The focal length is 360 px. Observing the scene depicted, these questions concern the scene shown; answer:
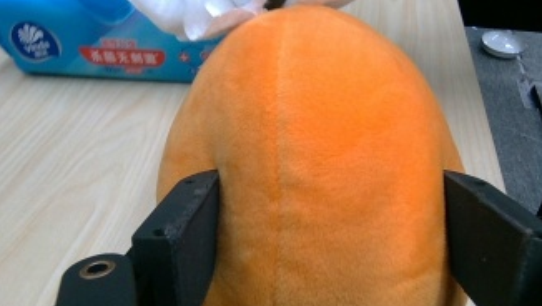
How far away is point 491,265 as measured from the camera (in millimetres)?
71

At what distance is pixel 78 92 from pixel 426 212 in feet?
0.902

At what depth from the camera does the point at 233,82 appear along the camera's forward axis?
87mm

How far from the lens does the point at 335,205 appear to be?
74 millimetres

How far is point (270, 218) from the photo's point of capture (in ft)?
0.245

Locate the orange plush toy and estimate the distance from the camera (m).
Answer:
(311,197), 0.074 m

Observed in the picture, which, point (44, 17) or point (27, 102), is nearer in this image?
point (44, 17)

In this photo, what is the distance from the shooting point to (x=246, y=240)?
0.254 ft

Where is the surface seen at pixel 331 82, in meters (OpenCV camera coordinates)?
(0.014, -0.016, 0.082)

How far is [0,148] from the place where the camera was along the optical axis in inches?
9.60

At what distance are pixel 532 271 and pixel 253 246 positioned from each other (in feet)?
0.177

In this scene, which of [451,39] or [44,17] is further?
[451,39]

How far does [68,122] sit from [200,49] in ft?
0.339

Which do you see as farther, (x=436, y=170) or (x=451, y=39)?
(x=451, y=39)

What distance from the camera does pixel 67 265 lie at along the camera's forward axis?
0.603ft

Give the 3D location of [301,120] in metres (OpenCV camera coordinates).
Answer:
(0.007, -0.007, 0.078)

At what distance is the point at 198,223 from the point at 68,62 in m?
0.254

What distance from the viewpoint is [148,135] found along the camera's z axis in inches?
9.65
